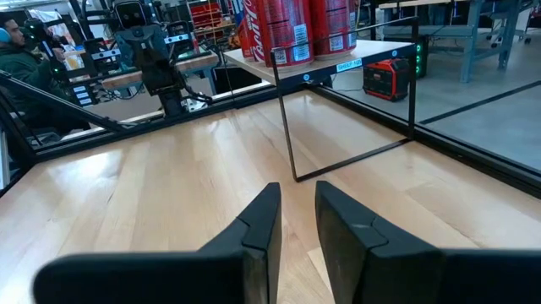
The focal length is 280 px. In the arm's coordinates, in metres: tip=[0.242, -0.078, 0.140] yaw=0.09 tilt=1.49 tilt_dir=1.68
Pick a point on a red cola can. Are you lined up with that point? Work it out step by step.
Red cola can: at (282, 13)
Where the gripper would land if lowered vertically: below the image
Error right in the image ≈ 0.016 m
Error up in the image ≈ 0.257 m
Image right, in the arm's axes = (cos(yaw), sin(yaw)) = (cos(0.09), sin(0.09)) = (0.996, 0.090)
Image up, in the arm's axes = (-sin(yaw), cos(yaw)) = (-0.090, 0.996)
Move = error right * image right + error up * image up = 0.016 * (0.996, 0.090) + 0.257 * (-0.090, 0.996) = (-0.007, 0.257) m
New position = tip + move = (0.242, -0.078) + (-0.007, 0.257) = (0.235, 0.179) m
Length of the move = sqrt((-0.007)^2 + 0.257^2) = 0.257 m
Lined up (within 0.02 m)? 0.257 >= 0.02, so no
